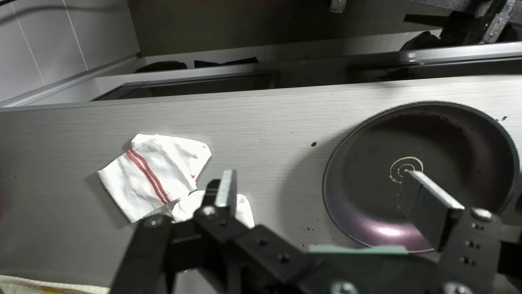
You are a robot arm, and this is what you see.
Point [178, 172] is 3.4 centimetres above the counter.
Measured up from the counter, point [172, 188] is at 3.4 centimetres.
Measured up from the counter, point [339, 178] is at 1.7 centimetres.
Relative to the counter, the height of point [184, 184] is 3.5 centimetres.
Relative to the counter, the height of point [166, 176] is 2.7 centimetres.
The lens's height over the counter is 53.3 centimetres.
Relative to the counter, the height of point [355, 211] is 1.7 centimetres.
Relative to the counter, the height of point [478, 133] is 1.6 centimetres.
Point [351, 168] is 0.0 centimetres above the counter.
